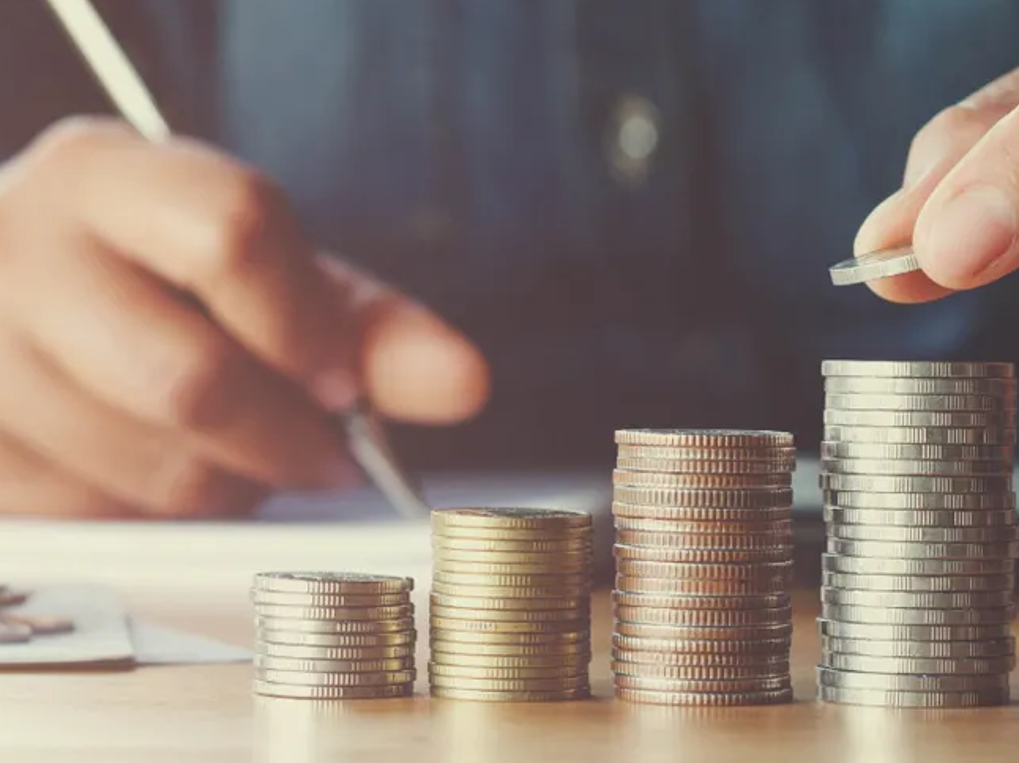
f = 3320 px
how about the white pen @ <158, 130>, is it farther than 1 m from the camera -> no
What is the distance between the coin @ <914, 697> and the white pen @ <158, 130>, measured point to point? -> 0.260 m
How much further away from here is the surface at <586, 213> than the surface at <683, 467>? -> 0.372 m
Figure out the depth difference between the surface at <60, 330> and the closer coin @ <914, 697> -> 0.157 m
